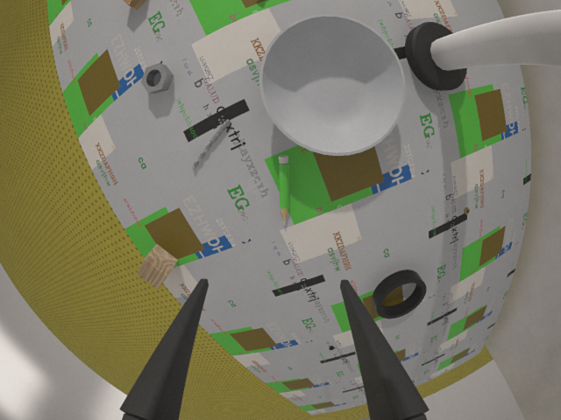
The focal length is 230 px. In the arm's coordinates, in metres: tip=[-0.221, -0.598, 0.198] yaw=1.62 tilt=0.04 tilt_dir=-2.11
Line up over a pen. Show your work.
Pen: at (283, 185)
Where the gripper would land: (279, 188)
Gap right in the picture ≈ 0.004 m
Gap up in the picture ≈ 0.004 m
Picture right, in the arm's axes = (cos(yaw), sin(yaw)) = (cos(1.62), sin(1.62)) = (-0.049, 0.999)
Picture up, in the arm's axes = (-sin(yaw), cos(yaw)) = (-0.999, -0.049)
Move = gap right * picture right + gap up * picture up = 0.004 * (-0.049, 0.999) + 0.004 * (-0.999, -0.049) = (-0.004, 0.004) m
Target = tip + move = (-0.221, -0.598) + (-0.004, 0.004) = (-0.225, -0.594) m
Distance to move = sqrt((-0.004)^2 + 0.004^2) = 0.006 m
Already lined up (within 0.02 m)? 0.006 < 0.02, so yes
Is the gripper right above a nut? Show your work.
Nut: at (151, 76)
Where the gripper would land: (279, 188)
Gap right in the picture ≈ -0.153 m
Gap up in the picture ≈ 0.140 m
Picture right, in the arm's axes = (cos(yaw), sin(yaw)) = (cos(1.62), sin(1.62)) = (-0.049, 0.999)
Picture up, in the arm's axes = (-sin(yaw), cos(yaw)) = (-0.999, -0.049)
Move = gap right * picture right + gap up * picture up = -0.153 * (-0.049, 0.999) + 0.140 * (-0.999, -0.049) = (-0.132, -0.160) m
Target = tip + move = (-0.221, -0.598) + (-0.132, -0.160) = (-0.353, -0.758) m
Distance to move = sqrt((-0.132)^2 + (-0.160)^2) = 0.207 m
Lined up (within 0.02 m)? 0.207 >= 0.02, so no
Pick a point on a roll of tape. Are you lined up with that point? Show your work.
Roll of tape: at (393, 283)
Where the gripper would land: (279, 188)
Gap right in the picture ≈ 0.174 m
Gap up in the picture ≈ -0.140 m
Picture right, in the arm's axes = (cos(yaw), sin(yaw)) = (cos(1.62), sin(1.62)) = (-0.049, 0.999)
Picture up, in the arm's axes = (-sin(yaw), cos(yaw)) = (-0.999, -0.049)
Move = gap right * picture right + gap up * picture up = 0.174 * (-0.049, 0.999) + (-0.140) * (-0.999, -0.049) = (0.131, 0.181) m
Target = tip + move = (-0.221, -0.598) + (0.131, 0.181) = (-0.090, -0.417) m
Distance to move = sqrt(0.131^2 + 0.181^2) = 0.223 m
Lined up (within 0.02 m)? 0.223 >= 0.02, so no
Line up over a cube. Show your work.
Cube: at (157, 266)
Where the gripper would land: (279, 188)
Gap right in the picture ≈ -0.166 m
Gap up in the picture ≈ -0.103 m
Picture right, in the arm's axes = (cos(yaw), sin(yaw)) = (cos(1.62), sin(1.62)) = (-0.049, 0.999)
Picture up, in the arm's axes = (-sin(yaw), cos(yaw)) = (-0.999, -0.049)
Move = gap right * picture right + gap up * picture up = -0.166 * (-0.049, 0.999) + (-0.103) * (-0.999, -0.049) = (0.111, -0.161) m
Target = tip + move = (-0.221, -0.598) + (0.111, -0.161) = (-0.110, -0.759) m
Distance to move = sqrt(0.111^2 + (-0.161)^2) = 0.196 m
Already lined up (within 0.02 m)? 0.196 >= 0.02, so no
